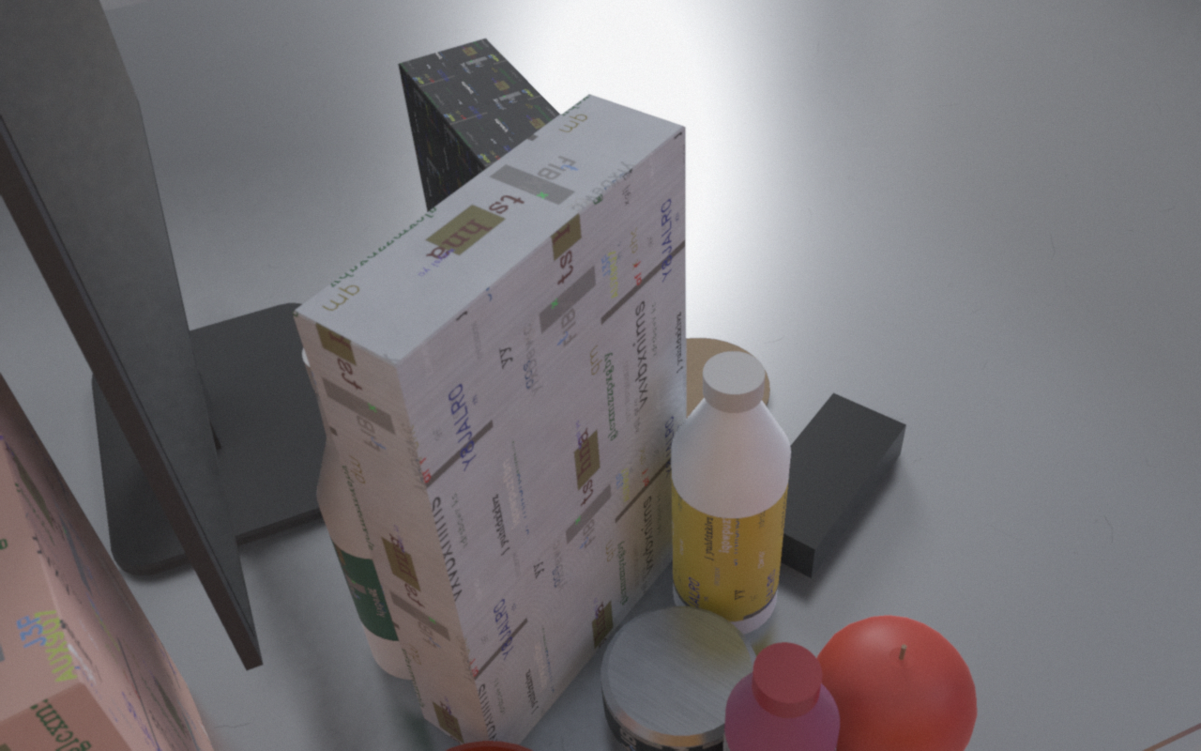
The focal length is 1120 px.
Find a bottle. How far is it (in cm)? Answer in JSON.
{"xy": [729, 496], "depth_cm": 56.0}
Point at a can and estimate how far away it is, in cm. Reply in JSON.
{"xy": [673, 679], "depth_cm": 59.1}
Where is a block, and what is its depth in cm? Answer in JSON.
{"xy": [834, 477], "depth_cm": 69.2}
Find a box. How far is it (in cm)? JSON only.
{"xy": [516, 410], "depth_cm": 46.6}
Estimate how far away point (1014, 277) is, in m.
0.863
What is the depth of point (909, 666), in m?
0.542
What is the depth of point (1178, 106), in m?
1.022
